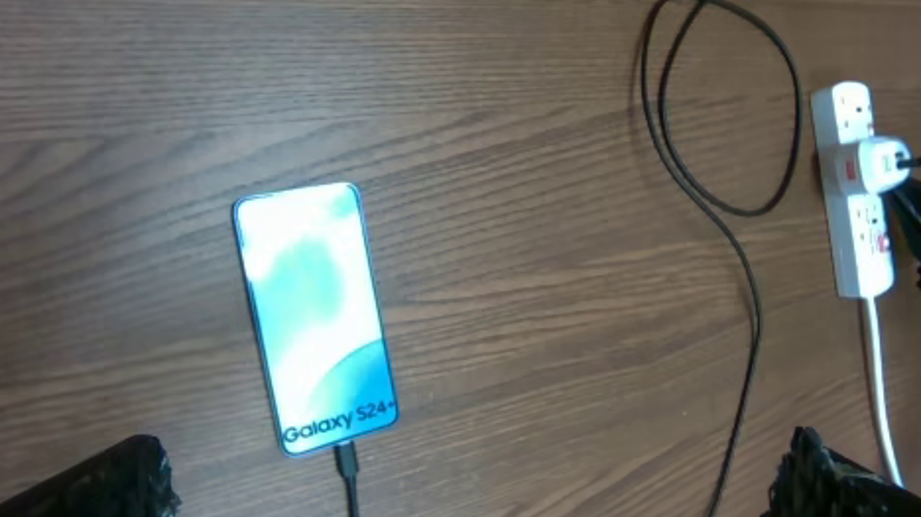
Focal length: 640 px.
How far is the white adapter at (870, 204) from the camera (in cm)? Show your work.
Physical size ≈ 20.4 cm
Endpoints: (854, 83), (883, 291)
Apparent size = sqrt((883 - 854)^2 + (291 - 83)^2) = 210 px
Distance = focal length * physical size / apparent size = 640 * 20.4 / 210 = 62.2 cm
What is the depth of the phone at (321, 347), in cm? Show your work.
Physical size ≈ 15.7 cm
Endpoints: (293, 190), (339, 441)
Apparent size = sqrt((339 - 293)^2 + (441 - 190)^2) = 255 px
Distance = focal length * physical size / apparent size = 640 * 15.7 / 255 = 39.4 cm
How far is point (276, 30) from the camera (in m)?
0.39
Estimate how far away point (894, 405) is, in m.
0.67
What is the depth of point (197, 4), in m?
0.37
